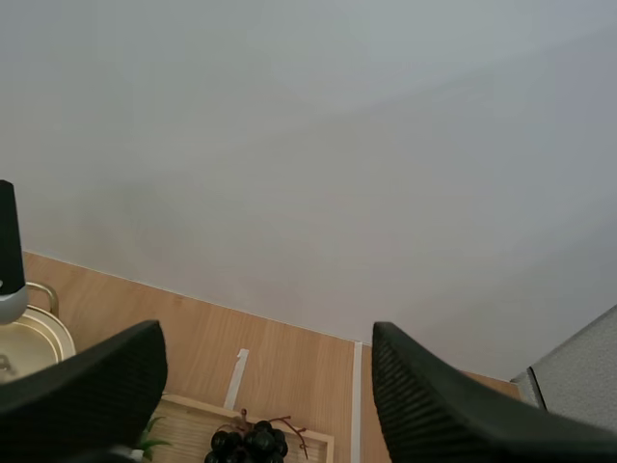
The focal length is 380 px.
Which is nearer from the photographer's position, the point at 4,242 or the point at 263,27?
the point at 4,242

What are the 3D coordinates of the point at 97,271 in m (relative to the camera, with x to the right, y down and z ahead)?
(-0.309, 0.052, 0.537)

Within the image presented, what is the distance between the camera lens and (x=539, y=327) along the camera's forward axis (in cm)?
50.1

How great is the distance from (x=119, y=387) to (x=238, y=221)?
35.5cm

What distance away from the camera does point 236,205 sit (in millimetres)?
423

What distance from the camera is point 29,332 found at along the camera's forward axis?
389 millimetres

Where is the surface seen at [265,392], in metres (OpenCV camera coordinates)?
(-0.058, 0.202, 0.479)

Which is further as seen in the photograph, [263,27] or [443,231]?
[443,231]

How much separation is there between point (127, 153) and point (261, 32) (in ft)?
0.649

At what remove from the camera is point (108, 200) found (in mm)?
443

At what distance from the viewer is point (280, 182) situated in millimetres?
394

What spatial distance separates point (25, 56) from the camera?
1.099 feet

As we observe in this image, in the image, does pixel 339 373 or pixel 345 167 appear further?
pixel 339 373

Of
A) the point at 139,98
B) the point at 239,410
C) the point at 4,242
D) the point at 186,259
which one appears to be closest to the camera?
the point at 4,242

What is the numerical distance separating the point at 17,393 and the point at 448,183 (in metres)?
0.366

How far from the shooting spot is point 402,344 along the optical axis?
0.095 meters

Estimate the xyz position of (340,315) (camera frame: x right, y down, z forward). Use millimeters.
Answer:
(43, 115, 534)

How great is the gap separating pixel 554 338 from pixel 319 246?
0.356 meters

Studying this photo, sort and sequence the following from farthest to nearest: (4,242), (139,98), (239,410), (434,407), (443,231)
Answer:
1. (239,410)
2. (443,231)
3. (139,98)
4. (4,242)
5. (434,407)

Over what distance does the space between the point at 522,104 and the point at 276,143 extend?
0.218 metres

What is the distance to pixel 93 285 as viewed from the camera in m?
0.520

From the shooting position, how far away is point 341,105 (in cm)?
32.9

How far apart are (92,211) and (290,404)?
1.140 feet
